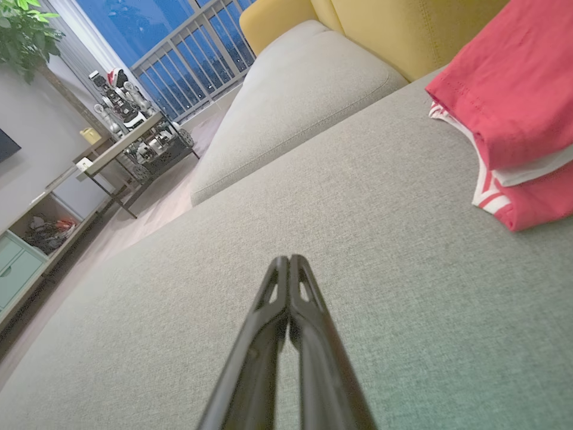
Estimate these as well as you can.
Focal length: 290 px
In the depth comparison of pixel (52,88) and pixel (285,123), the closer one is pixel (285,123).
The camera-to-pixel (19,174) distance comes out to 8 ft.
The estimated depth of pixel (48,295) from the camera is 7 ft.
